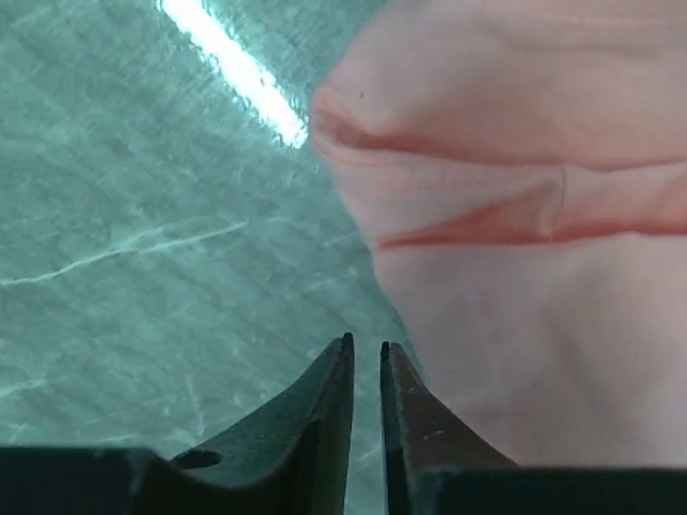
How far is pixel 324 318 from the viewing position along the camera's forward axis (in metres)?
0.187

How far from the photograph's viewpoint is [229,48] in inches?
6.17

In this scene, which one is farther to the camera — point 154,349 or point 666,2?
point 154,349

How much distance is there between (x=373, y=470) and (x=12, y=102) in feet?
0.537

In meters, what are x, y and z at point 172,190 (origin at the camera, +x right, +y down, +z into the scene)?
(-0.049, -0.019, 0.176)

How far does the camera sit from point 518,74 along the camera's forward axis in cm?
14.6

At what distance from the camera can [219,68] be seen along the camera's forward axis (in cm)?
15.9

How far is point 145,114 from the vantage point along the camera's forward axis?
16.7 centimetres

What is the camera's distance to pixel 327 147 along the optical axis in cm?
15.7

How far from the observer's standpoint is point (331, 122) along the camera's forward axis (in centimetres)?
15.5

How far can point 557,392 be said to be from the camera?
0.591 feet

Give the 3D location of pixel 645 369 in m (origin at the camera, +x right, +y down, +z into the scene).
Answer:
(0.093, 0.034, 0.171)

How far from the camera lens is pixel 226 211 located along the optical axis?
6.94 inches

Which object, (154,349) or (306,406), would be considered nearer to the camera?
(306,406)

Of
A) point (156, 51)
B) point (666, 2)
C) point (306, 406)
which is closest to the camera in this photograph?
point (306, 406)

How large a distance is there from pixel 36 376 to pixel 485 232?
162 mm

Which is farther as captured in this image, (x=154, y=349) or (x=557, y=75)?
(x=154, y=349)

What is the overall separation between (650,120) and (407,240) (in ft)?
0.237

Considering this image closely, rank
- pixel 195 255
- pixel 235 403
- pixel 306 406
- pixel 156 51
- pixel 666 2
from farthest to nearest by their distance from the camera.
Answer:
pixel 235 403, pixel 195 255, pixel 156 51, pixel 666 2, pixel 306 406

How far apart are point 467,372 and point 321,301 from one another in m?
0.052

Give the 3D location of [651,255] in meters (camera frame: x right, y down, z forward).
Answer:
(0.086, -0.001, 0.157)

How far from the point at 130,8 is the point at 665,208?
0.151 metres

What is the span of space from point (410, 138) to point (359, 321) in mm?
61
